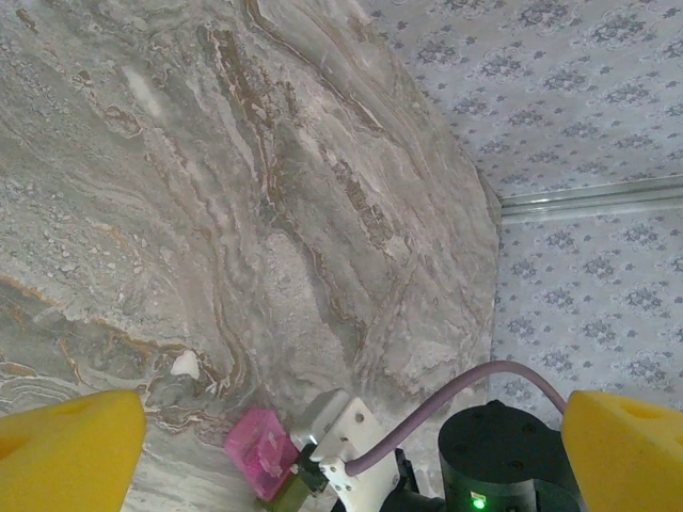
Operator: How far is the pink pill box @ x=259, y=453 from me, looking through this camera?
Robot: 305 millimeters
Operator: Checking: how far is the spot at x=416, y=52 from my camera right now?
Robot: 543 millimeters
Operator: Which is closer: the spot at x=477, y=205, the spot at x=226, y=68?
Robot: the spot at x=226, y=68
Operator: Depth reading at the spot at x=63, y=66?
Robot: 230 millimeters
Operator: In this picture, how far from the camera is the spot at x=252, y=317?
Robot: 327 millimeters
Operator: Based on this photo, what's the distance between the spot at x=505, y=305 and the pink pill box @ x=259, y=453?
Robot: 644 millimeters
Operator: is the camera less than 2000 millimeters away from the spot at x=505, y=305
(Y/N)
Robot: Y
